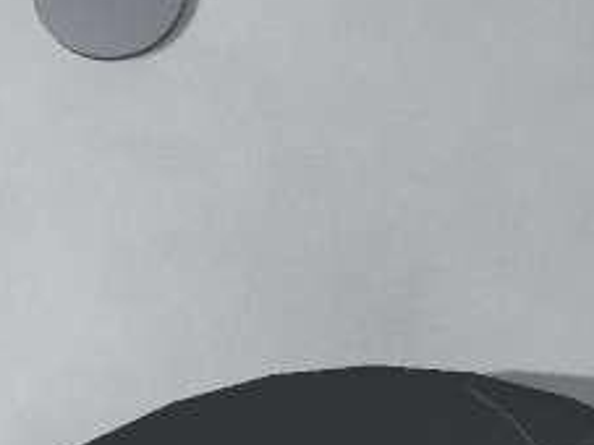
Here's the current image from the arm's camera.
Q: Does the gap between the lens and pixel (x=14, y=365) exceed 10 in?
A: No
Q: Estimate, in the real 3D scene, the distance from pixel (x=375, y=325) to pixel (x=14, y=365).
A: 2.2 in
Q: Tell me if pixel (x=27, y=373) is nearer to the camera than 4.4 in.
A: No
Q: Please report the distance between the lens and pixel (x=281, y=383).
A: 6.2 in
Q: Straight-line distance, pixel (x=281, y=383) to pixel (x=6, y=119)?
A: 2.5 in
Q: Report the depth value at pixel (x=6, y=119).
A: 7.4 in
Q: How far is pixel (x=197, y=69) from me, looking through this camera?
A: 7.3 in
